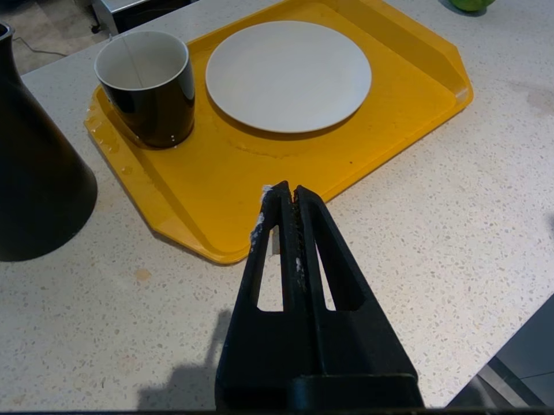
Query: Estimate the true distance between the yellow tray at (292, 167) and the tabletop at (465, 242).
Result: 187 millimeters.
Query: Estimate the true distance between point (122, 314) and point (154, 68).
Result: 256 millimeters.
Query: Estimate the true distance between point (250, 139) and point (527, 55).
Result: 402 millimeters.
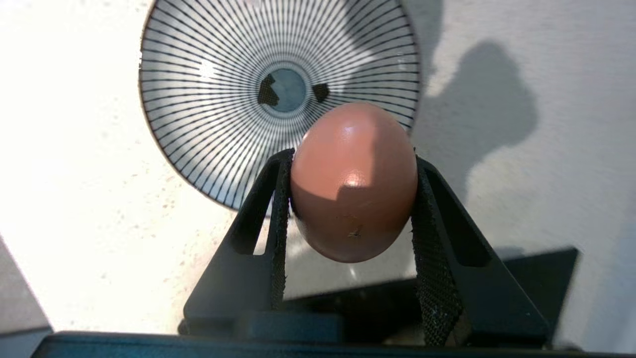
Query: Estimate the true distance between the egg at (354, 182) and point (94, 33).
Result: 211 millimeters.
Query: Estimate the true distance between point (565, 136) and point (566, 263).
Result: 156 millimeters.
Query: Estimate the true distance between point (382, 245) and point (36, 16).
Result: 244 millimeters.
